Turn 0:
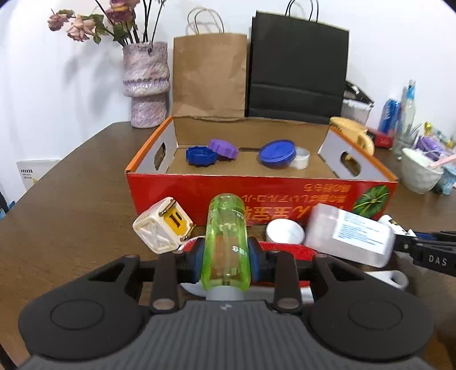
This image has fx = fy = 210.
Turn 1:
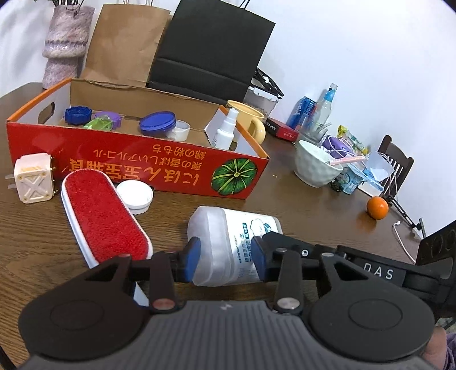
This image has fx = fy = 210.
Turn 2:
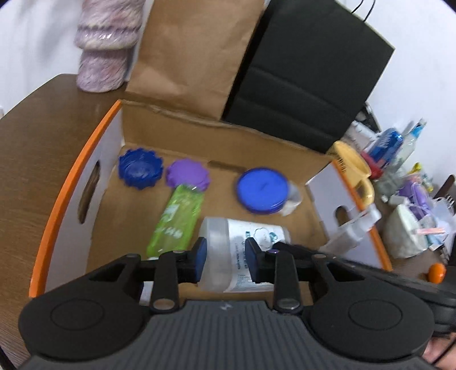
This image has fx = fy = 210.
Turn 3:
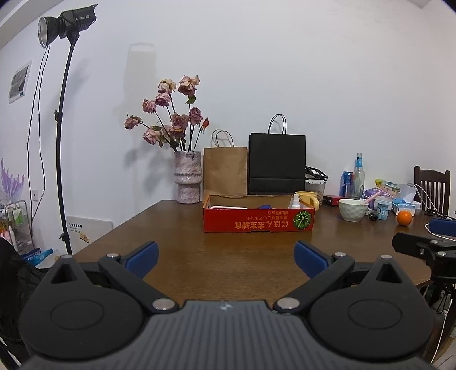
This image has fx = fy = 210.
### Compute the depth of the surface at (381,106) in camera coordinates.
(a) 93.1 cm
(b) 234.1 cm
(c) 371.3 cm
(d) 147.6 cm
(a) 93.1 cm

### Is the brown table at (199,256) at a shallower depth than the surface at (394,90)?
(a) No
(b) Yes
(b) Yes

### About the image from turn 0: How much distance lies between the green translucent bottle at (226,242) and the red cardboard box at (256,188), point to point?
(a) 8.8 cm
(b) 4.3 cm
(a) 8.8 cm

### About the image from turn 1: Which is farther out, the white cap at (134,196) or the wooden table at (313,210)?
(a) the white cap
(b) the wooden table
(b) the wooden table

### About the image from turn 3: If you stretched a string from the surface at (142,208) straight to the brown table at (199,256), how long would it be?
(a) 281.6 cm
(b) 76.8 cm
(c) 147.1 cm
(b) 76.8 cm

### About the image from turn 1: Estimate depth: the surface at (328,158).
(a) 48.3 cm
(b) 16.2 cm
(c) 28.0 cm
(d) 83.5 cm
(a) 48.3 cm

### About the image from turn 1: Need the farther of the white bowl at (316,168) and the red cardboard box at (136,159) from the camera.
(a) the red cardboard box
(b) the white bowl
(b) the white bowl

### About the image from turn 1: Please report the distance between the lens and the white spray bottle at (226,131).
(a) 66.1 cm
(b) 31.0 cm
(b) 31.0 cm

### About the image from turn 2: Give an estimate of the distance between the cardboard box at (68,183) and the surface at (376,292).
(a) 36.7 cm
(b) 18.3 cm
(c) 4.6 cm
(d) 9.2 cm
(b) 18.3 cm

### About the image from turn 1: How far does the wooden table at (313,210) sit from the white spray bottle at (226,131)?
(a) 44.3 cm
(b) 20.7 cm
(b) 20.7 cm

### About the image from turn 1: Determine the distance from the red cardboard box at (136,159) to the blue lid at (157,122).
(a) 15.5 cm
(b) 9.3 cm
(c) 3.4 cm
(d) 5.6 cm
(a) 15.5 cm

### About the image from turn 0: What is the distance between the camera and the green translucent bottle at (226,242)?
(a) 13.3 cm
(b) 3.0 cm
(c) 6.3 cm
(a) 13.3 cm

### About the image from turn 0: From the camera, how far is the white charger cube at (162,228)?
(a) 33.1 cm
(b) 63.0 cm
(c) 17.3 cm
(c) 17.3 cm

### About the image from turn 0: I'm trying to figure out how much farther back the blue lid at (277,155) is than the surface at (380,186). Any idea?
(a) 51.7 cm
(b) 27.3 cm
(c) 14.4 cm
(c) 14.4 cm

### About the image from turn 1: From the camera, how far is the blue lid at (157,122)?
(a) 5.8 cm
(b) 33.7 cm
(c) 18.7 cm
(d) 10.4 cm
(b) 33.7 cm

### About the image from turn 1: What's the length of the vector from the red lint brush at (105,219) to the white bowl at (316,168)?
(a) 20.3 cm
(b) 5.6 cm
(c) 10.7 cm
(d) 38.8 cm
(d) 38.8 cm

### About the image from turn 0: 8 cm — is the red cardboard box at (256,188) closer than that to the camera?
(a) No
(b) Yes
(a) No

